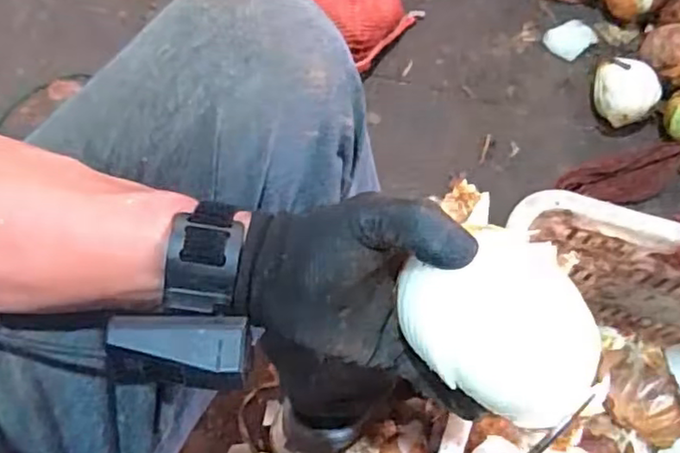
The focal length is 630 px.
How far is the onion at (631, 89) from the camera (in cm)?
85.9
